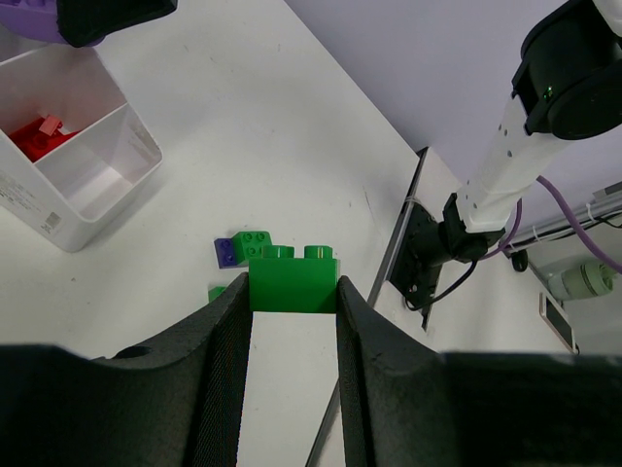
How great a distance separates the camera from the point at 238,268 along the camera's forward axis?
1.366 ft

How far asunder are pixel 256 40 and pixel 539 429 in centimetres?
64.9

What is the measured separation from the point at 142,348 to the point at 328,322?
40.4 centimetres

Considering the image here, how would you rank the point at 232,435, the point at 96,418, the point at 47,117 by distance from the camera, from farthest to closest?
the point at 47,117
the point at 232,435
the point at 96,418

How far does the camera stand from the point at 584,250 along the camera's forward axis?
927mm

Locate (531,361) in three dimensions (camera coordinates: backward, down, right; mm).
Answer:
(-33, 11, 20)

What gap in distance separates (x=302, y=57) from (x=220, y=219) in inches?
14.76

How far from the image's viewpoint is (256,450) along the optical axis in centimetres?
35.3

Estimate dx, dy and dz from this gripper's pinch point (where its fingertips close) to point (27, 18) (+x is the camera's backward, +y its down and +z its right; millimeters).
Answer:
(-73, -145, -160)

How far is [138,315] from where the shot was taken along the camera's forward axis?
0.332m

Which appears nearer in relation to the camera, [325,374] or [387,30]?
[325,374]

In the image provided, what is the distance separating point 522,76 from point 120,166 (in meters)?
0.380

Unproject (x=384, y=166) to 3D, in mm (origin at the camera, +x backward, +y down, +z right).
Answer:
(-685, -124, 134)

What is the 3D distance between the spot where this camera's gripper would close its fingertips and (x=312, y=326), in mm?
312

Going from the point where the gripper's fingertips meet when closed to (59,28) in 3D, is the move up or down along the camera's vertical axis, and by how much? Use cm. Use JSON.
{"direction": "up", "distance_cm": 14.0}

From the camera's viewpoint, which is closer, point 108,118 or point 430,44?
point 108,118

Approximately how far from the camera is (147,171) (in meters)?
0.345

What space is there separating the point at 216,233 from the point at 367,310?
331 millimetres

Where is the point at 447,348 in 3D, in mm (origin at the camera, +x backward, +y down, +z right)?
(-613, 183, 223)

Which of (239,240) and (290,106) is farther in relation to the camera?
(290,106)

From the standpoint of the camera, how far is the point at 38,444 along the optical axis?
0.037 meters

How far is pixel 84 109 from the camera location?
1.059 ft

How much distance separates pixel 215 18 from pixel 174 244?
36.2cm

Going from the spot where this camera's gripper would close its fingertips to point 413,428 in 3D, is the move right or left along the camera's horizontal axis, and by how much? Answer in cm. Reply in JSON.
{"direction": "right", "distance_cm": 1.9}

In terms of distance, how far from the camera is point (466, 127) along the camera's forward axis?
757 millimetres

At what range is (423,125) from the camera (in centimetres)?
78.7

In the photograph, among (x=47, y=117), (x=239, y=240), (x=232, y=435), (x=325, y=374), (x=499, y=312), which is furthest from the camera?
(x=499, y=312)
